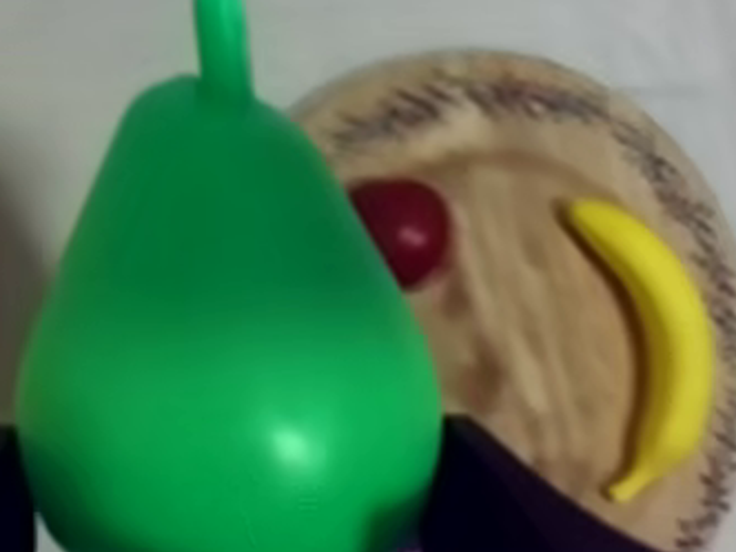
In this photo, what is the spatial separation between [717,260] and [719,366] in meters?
0.06

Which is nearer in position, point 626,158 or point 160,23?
point 160,23

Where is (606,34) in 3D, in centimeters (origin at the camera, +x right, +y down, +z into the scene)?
(14.0, -13.6, 46.7)

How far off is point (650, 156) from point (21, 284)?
1.100ft

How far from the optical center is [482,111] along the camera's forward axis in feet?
1.41

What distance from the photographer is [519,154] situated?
437 mm

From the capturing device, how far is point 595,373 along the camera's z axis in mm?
449

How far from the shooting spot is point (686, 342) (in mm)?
424

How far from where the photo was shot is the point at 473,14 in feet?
1.45

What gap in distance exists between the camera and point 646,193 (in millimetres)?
455

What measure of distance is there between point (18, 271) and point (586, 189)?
291mm

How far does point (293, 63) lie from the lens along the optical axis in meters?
0.41

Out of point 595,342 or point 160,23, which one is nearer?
point 160,23

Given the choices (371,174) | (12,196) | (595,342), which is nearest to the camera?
(12,196)

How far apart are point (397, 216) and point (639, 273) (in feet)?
0.46

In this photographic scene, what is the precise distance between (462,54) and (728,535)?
0.32 meters

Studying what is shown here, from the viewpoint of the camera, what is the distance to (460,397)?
1.396 ft

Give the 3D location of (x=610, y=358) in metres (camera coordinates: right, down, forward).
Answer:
(0.133, 0.044, 0.452)

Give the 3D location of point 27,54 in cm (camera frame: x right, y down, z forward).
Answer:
(-16.0, -10.7, 37.7)

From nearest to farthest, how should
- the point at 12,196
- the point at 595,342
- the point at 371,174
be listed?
1. the point at 12,196
2. the point at 371,174
3. the point at 595,342

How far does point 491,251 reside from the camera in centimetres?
43.4

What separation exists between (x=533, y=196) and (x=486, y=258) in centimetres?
4.2

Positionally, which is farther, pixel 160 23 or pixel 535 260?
pixel 535 260
